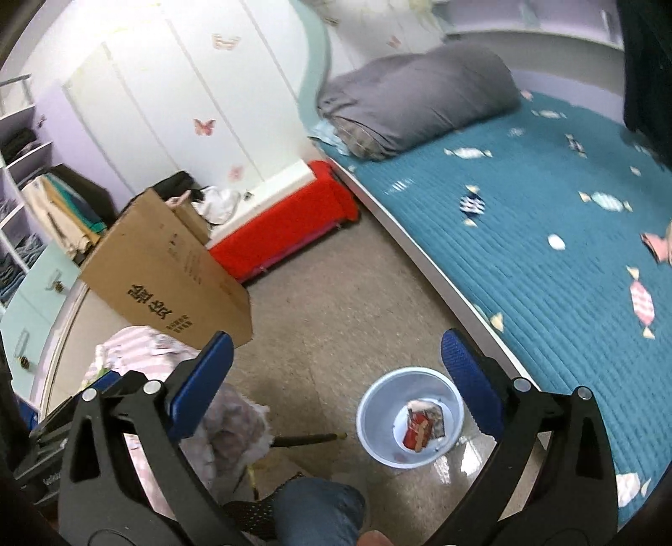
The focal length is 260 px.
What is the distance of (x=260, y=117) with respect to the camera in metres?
1.252

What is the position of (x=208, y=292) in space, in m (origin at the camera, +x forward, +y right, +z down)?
(1.034, -0.569, 0.149)

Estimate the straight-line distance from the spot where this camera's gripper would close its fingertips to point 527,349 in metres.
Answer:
0.388

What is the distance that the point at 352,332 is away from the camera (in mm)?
1003

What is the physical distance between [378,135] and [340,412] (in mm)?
983

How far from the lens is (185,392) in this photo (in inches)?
2.52

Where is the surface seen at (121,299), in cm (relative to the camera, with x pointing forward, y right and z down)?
(83.6, -95.0, 17.9)

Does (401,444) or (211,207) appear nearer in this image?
(401,444)

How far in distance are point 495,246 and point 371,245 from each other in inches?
32.54

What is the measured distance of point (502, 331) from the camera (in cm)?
37.8

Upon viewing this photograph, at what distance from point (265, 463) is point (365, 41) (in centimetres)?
210.2

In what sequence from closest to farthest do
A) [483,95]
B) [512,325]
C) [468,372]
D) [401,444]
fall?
1. [468,372]
2. [512,325]
3. [401,444]
4. [483,95]

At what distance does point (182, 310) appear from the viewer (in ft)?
3.223

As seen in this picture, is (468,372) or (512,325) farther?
(512,325)

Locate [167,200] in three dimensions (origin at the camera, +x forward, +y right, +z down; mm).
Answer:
(1105, -877, -302)

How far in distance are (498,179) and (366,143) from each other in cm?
47.7

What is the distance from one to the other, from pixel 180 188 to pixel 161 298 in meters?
0.601

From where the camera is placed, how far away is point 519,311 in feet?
1.221

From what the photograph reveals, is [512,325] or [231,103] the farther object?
[231,103]

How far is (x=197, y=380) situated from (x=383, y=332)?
93.0 cm

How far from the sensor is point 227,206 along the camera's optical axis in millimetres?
1301

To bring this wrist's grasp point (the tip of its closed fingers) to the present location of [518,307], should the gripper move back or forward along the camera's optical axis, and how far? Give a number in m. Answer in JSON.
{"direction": "forward", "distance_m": 0.249}

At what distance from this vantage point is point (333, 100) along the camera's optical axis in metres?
1.086

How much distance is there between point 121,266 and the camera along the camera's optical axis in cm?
76.1

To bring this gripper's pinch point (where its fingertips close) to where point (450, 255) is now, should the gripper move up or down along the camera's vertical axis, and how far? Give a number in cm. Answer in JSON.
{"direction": "up", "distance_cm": 4.4}

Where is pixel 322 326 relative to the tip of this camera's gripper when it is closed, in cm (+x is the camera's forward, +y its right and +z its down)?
(95.2, -6.6, 25.5)

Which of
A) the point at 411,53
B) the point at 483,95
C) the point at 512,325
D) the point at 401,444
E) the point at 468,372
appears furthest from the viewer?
the point at 411,53
